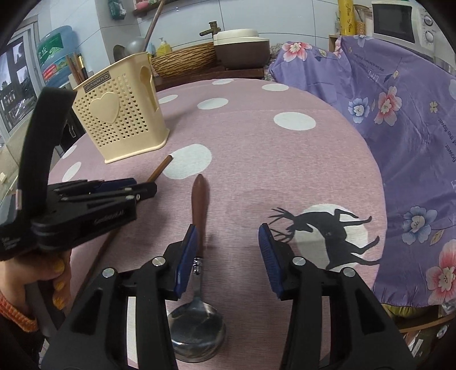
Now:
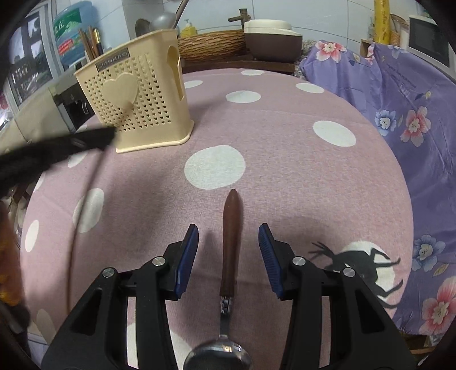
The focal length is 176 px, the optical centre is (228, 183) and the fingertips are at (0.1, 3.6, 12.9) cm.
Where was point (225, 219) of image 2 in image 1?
[193, 197]
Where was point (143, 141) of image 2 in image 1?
[127, 150]
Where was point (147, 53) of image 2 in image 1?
[124, 74]
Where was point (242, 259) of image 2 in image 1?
[209, 228]
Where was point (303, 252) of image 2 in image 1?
[265, 218]
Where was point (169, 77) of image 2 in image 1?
[143, 93]
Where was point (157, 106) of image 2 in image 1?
[136, 117]
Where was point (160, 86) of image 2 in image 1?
[136, 101]
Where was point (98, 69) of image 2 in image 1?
[86, 90]
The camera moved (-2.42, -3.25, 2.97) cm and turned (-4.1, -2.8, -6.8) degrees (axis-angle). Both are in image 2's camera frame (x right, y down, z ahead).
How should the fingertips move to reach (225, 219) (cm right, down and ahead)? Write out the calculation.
Same point in image 1: (193, 197)
Lens distortion: small
Without the rotation = (193, 197) rotated by (4.1, 2.8, 6.8) degrees = (201, 181)
Disparity in y = 181 - 219 = -38 px
Pixels from centre = 181 - 183 = -2 px
Depth = (focal length * move down - pixels from centre * move ahead) / disparity = (176 * (-3.25) - (-2) * 2.97) / (-38) = (-572 - (-5.94)) / (-38) = -566.06 / (-38) = 14.9 cm
Right of the camera = (x - centre x) * depth / focal length = (225 - 228) * 14.9 / 176 = -0.3 cm
Down from the camera = (y - centre y) * depth / focal length = (219 - 183) * 14.9 / 176 = 3.0 cm
From the fingertips = (right, down, depth) - fingertips = (-0.3, 3.0, 14.9) - (0.1, 3.6, 12.9) = (-0.4, -0.6, 2.0) cm
Between the fingers? no
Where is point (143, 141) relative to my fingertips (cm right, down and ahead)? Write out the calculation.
Same point in image 1: (127, 150)
Lens distortion: too large to triangulate
Depth by eye ≈ 23.5 cm
Right of the camera ≈ -12.7 cm
Down from the camera ≈ -6.3 cm
From the fingertips = (right, down, depth) - fingertips = (-12.7, -6.3, 23.5) - (0.1, 3.6, 12.9) = (-12.8, -9.9, 10.6) cm
Between the fingers? no
